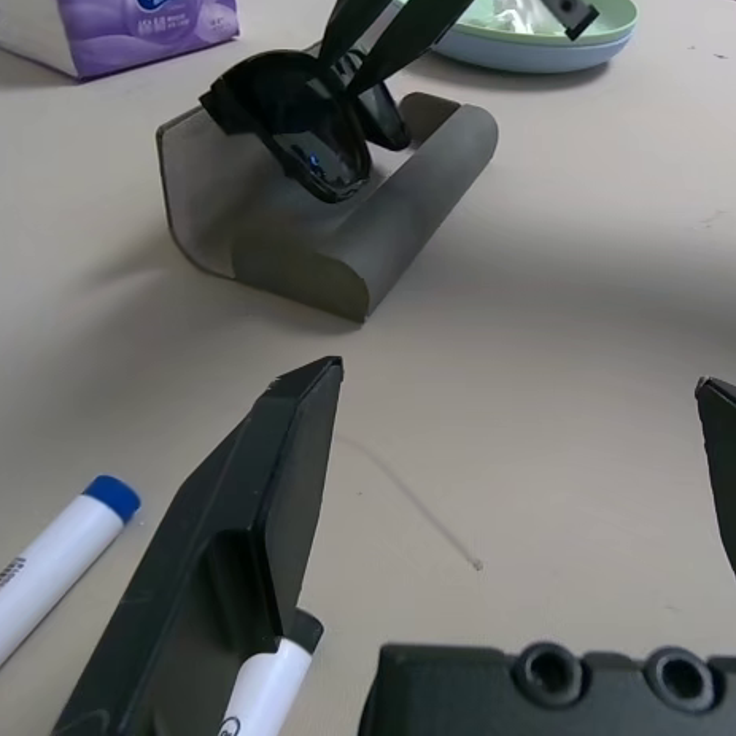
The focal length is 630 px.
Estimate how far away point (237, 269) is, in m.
0.26
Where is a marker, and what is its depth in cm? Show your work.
Position in the image: (0, 617)
Edges: (7, 566), (52, 606)
Apparent size = √((52 − 7)² + (606 − 566)²) = 60 px
Physical size ≈ 1.5 cm
Distance = focal length × physical size ÷ apparent size = 630 × 1.5 ÷ 60 = 15.8 cm
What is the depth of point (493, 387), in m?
0.24
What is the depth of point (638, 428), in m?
0.23
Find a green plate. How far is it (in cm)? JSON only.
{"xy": [619, 13], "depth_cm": 50.4}
